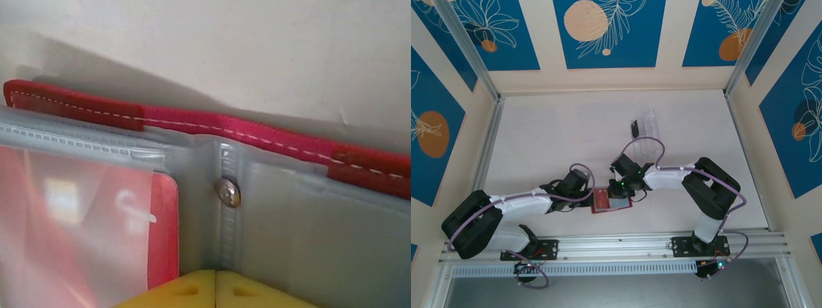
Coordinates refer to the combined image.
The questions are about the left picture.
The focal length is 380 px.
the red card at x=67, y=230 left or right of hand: Left
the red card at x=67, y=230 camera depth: 94 mm
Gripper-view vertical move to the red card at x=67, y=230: Up
